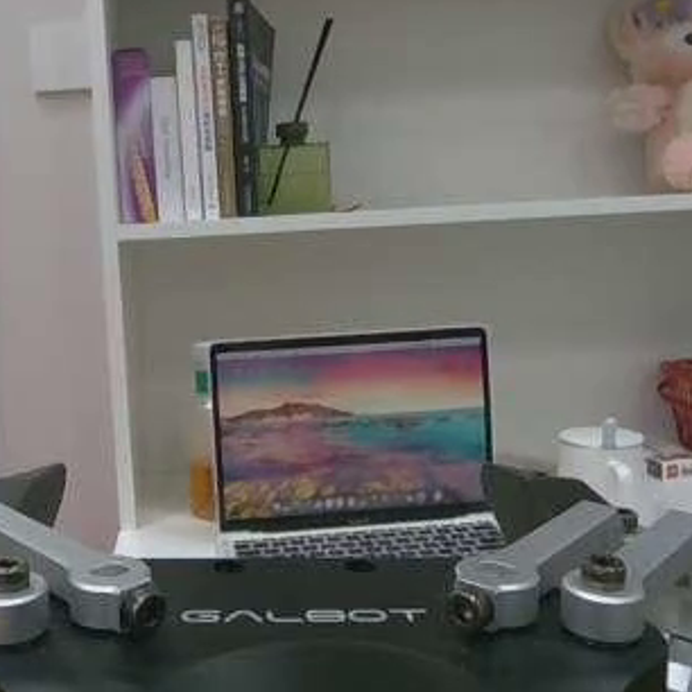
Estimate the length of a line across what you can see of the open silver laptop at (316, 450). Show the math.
True span ≈ 29.9 cm
Opposite edges: (216, 456), (492, 440)
Span in pixels = √((492 - 216)² + (456 - 440)²) = 276 px
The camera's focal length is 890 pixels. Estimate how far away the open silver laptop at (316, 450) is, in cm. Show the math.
Depth = focal length × true span / span in pixels = 890 × 29.9 / 276 = 96.4 cm
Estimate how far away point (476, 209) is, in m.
1.00
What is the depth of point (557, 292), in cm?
125.8
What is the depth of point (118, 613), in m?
0.14
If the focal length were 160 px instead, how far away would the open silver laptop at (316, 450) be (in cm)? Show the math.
Depth = focal length × true span / span in pixels = 160 × 29.9 / 276 = 17.3 cm
